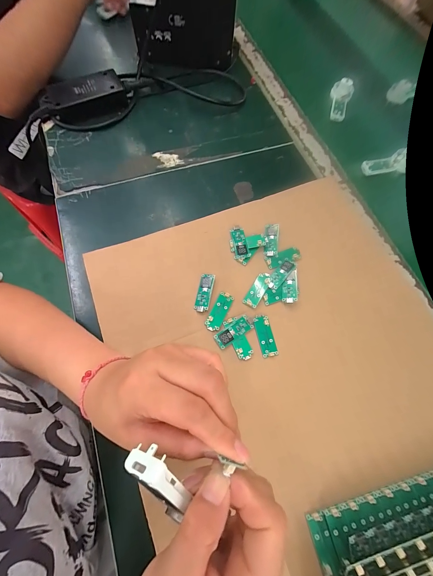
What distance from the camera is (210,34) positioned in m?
0.43

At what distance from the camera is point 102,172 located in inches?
14.55

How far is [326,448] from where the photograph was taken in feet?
0.85

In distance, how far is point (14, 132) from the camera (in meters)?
0.53

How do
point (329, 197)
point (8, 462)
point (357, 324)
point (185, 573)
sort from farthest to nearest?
point (329, 197) > point (357, 324) > point (8, 462) > point (185, 573)

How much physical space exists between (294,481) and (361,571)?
2.79 inches

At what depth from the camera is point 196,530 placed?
11.5 cm

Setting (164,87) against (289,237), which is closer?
(289,237)

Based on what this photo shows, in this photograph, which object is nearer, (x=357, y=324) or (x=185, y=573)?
(x=185, y=573)

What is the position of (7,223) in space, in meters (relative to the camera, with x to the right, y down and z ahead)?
(-0.869, -0.268, 1.002)

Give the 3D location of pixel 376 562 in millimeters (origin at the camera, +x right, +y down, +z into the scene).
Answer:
(130, 223, 195)

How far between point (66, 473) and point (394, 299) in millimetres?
421

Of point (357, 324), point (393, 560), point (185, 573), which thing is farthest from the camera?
point (357, 324)

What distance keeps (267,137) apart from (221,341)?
1.192 feet

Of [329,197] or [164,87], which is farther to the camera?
[164,87]

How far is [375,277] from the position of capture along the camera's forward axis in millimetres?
340

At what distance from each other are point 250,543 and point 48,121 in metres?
0.57

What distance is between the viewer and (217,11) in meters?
0.40

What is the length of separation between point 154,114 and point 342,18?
0.89 meters

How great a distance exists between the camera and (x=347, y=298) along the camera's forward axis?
331 mm

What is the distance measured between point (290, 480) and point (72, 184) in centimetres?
47.1

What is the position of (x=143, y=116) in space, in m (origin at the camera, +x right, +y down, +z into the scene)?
(-0.128, -0.302, 0.423)

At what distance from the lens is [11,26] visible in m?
0.38
